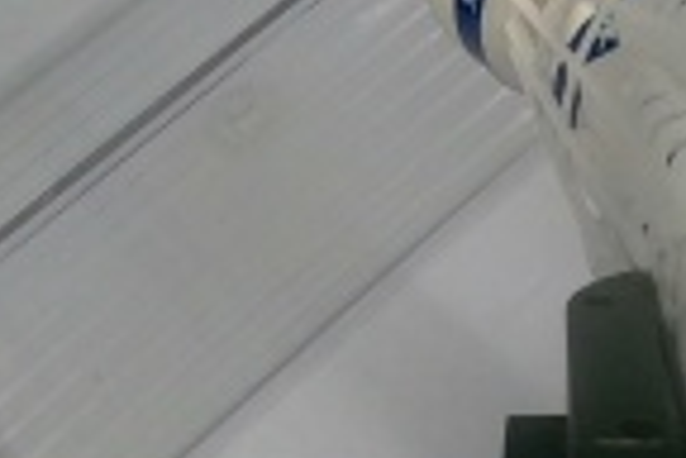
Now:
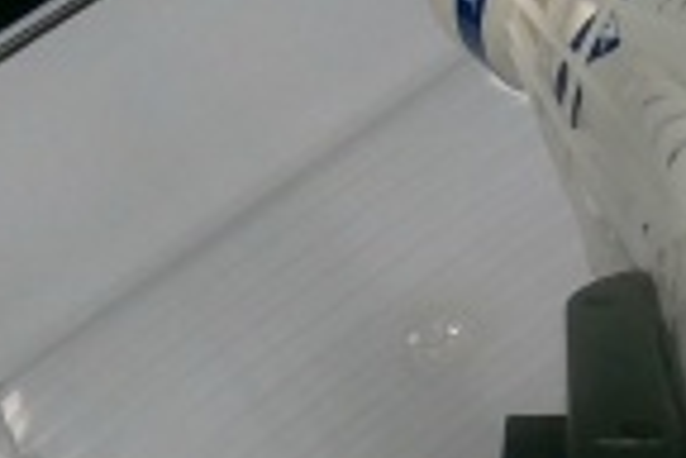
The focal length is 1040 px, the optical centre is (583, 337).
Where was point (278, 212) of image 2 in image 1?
[102, 41]
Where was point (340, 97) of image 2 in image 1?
out of view
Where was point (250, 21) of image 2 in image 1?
out of view
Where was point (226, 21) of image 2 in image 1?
out of view
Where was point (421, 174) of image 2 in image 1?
out of view
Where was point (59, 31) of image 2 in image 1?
out of view
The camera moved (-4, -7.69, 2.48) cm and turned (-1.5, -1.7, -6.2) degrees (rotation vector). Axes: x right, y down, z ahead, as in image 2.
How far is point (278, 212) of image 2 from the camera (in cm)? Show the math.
Same point in image 1: (102, 41)
Lens distortion: small
With the camera's turn undone = (102, 41) rotated by (1.5, 1.7, 6.2) degrees = (171, -33)
Parallax in y = -33 - 212 = -245 px
Pixels from centre = -33 - 337 = -370 px
Depth = (focal length * move down - pixels from centre * move ahead) / parallax = (1040 * (-7.69) - (-370) * 2.48) / (-245) = (-7997.6 - (-917.6)) / (-245) = -7080 / (-245) = 28.9 cm
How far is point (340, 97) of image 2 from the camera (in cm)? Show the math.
Same point in image 1: out of view, so can't triangulate
Depth ≈ 30.2 cm
